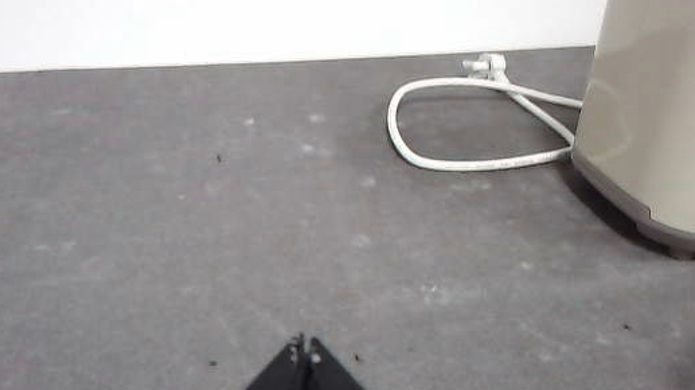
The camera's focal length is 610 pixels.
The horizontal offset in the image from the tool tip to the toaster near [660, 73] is 0.203 metres right.
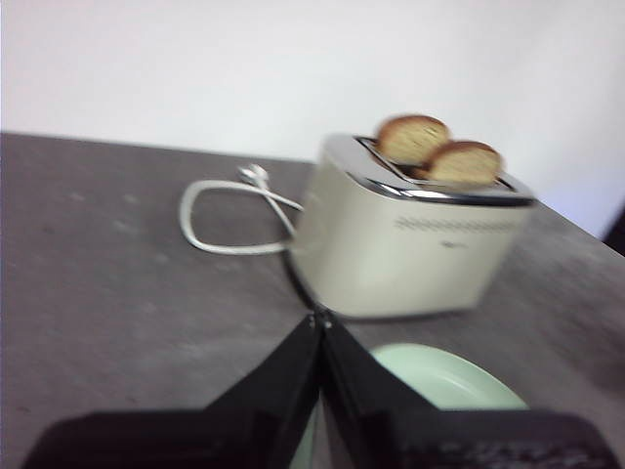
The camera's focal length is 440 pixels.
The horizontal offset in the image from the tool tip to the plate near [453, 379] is 0.139 metres right.
